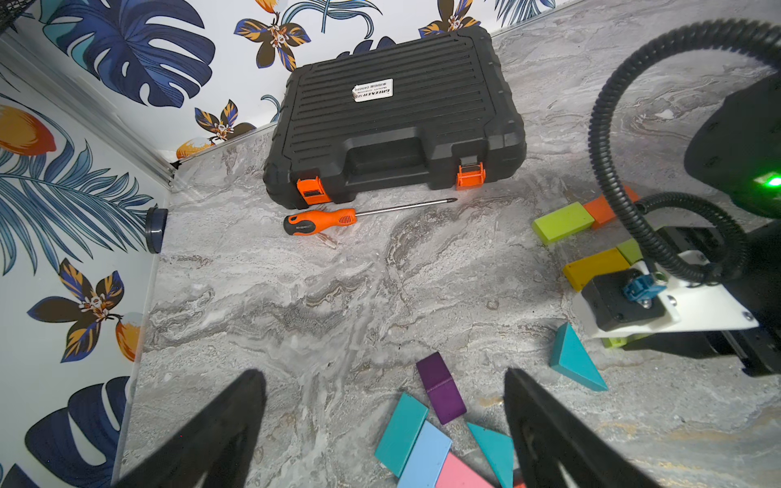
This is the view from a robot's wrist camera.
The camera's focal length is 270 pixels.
Q: Determine the physical width of the purple block at pixel (441, 389). Round it.
A: approx. 1 inch
Q: check: width of the teal brick < 2.5 inches?
A: yes
Q: Estimate the distance between the camera and the blue block at pixel (425, 458). Round it.
A: approx. 10 inches
Q: closer to camera: the purple block at pixel (441, 389) or the screwdriver?
A: the purple block
Q: Give me the depth of the teal brick. Round it.
A: approx. 11 inches
